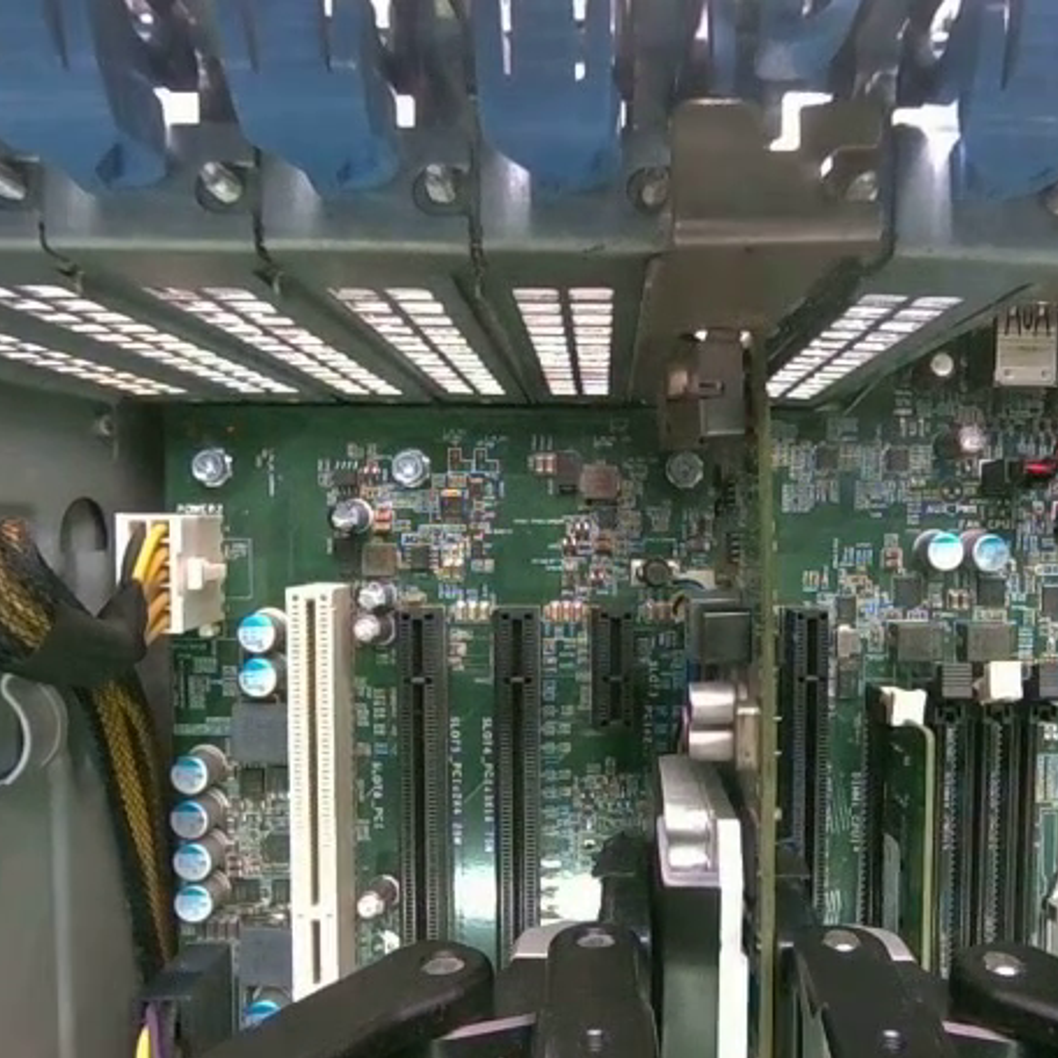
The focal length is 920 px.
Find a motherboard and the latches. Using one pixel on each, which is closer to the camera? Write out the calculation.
Motherboard: at (537, 534), depth ≈ 20.1 cm
Latches: at (541, 105), depth ≈ 7.8 cm
Comparison: 7.8 < 20.1
Answer: latches
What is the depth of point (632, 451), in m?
0.202
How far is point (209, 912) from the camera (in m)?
0.195
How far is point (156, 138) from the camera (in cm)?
8.3
